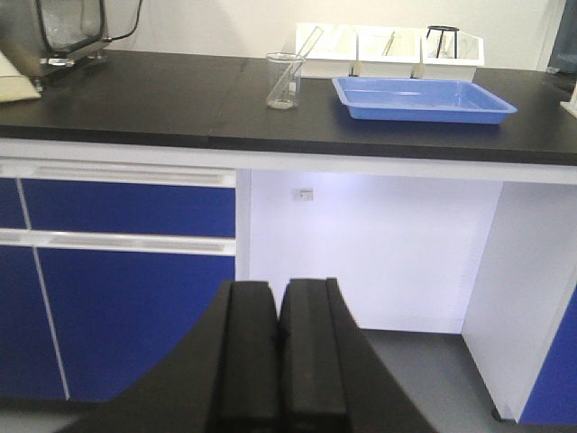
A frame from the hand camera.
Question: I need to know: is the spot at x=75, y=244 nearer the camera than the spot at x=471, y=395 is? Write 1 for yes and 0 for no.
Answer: 1

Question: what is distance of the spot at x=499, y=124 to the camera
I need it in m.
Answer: Approximately 0.834 m

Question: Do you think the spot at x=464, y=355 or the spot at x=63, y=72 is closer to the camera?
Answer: The spot at x=63, y=72

